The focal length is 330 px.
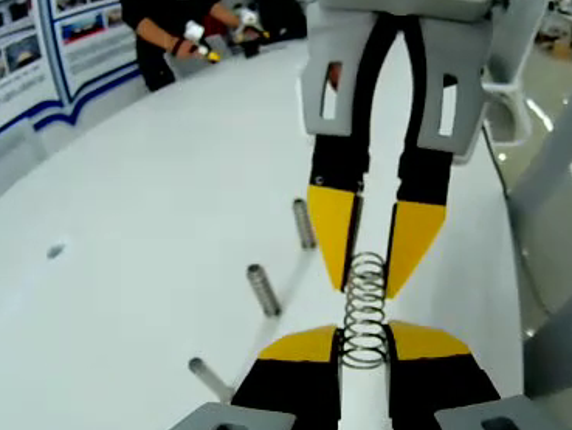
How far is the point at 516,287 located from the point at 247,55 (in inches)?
58.68

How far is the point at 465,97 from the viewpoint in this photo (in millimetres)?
114

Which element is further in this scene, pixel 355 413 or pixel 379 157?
pixel 379 157

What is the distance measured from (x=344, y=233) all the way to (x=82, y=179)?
0.706 m

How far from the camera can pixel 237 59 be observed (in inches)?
57.61

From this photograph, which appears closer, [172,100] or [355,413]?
[355,413]

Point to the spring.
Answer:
[366, 295]

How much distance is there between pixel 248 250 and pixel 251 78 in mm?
859

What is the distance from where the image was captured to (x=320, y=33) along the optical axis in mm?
130

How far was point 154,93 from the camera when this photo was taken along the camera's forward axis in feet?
3.940

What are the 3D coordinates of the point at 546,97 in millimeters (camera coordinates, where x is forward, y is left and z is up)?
(1969, -2143, 945)

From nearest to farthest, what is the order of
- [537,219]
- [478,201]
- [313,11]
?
[313,11] < [537,219] < [478,201]

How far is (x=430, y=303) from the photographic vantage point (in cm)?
25.7

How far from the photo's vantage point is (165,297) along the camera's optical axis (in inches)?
12.94

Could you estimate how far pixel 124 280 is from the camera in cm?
35.9

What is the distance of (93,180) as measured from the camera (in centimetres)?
61.9

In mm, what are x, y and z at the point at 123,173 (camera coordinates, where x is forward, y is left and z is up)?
(613, 337, 73)

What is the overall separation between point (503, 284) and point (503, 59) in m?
1.110
